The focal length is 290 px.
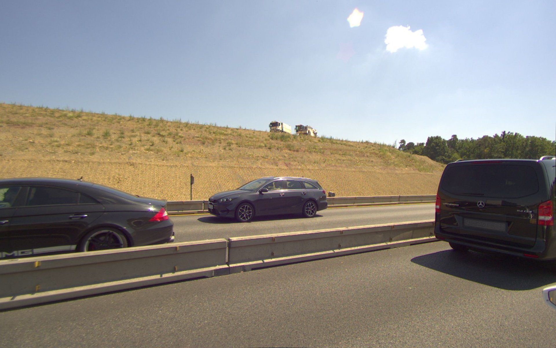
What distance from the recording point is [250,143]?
54.2 m

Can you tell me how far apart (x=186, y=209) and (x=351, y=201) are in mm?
11651

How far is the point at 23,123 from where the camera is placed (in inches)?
1501

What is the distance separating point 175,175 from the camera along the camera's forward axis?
34.7 metres

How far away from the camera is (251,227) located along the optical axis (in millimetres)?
8073

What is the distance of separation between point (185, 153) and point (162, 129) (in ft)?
25.9

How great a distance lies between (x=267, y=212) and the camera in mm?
9714

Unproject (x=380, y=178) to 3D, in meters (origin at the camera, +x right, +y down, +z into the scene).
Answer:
(18.73, 0.47, 53.28)

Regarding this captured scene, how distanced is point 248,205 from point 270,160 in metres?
36.9

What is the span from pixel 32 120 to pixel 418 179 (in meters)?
66.1

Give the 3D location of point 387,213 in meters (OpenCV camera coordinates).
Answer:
(4.35, 1.47, 11.58)

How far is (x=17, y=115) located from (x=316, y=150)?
49371mm

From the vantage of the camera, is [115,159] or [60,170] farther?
[115,159]

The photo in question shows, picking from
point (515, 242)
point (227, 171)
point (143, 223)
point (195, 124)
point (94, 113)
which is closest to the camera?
point (515, 242)

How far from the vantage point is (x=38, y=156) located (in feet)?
98.8

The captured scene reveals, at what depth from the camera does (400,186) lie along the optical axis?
52851 millimetres

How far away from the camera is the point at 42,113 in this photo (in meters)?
41.3

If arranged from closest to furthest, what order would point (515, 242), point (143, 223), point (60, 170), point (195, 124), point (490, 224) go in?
1. point (515, 242)
2. point (490, 224)
3. point (143, 223)
4. point (60, 170)
5. point (195, 124)

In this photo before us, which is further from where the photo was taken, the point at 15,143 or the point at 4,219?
the point at 15,143

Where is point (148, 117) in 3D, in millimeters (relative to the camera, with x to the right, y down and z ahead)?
(-23279, -9952, 50417)

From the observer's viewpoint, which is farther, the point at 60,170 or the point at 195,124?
the point at 195,124

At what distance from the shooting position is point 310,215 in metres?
10.7

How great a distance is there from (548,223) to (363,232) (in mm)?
2845
